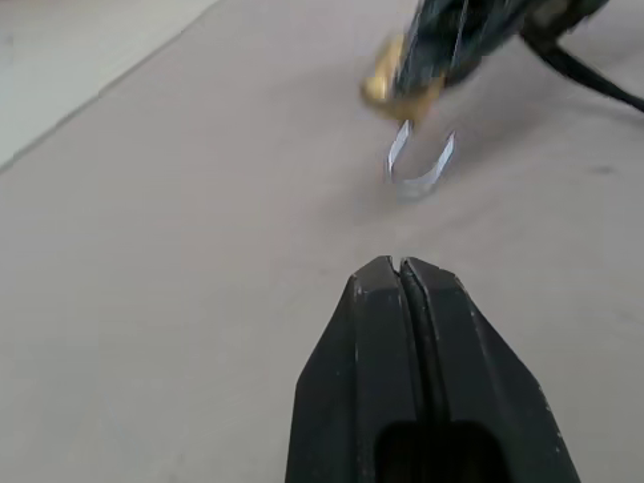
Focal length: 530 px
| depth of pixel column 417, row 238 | 20.6 cm. |
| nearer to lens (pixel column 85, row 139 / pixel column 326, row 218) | Pixel column 326, row 218. |
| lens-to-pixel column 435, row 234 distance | 20.6 cm. |
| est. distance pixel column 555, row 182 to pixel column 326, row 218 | 10.0 cm. |
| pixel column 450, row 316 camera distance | 7.0 cm. |
